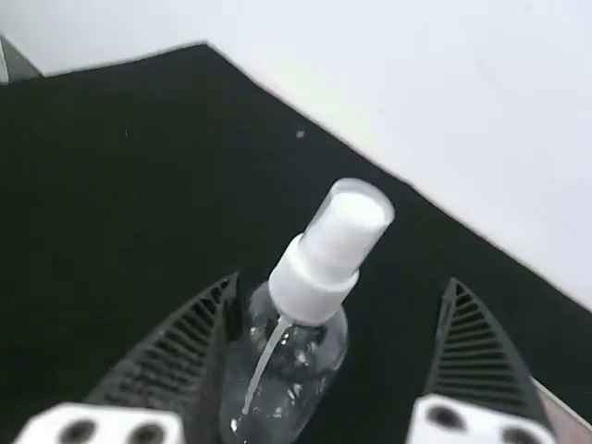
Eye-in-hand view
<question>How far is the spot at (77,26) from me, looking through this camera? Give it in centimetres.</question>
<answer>Seen from the camera, the spot at (77,26) lies at a depth of 63.7 cm.</answer>
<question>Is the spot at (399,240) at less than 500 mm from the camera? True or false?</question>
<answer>true</answer>
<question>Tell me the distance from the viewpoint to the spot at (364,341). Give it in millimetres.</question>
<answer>Measured from the camera, the spot at (364,341) is 242 mm away.</answer>
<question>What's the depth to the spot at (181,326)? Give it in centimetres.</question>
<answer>The depth of the spot at (181,326) is 10.6 cm.</answer>
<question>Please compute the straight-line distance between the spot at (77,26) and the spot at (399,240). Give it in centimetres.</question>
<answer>From the spot at (77,26) to the spot at (399,240) it is 60.4 cm.</answer>
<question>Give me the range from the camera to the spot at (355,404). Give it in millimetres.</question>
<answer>The spot at (355,404) has a depth from the camera of 215 mm.</answer>
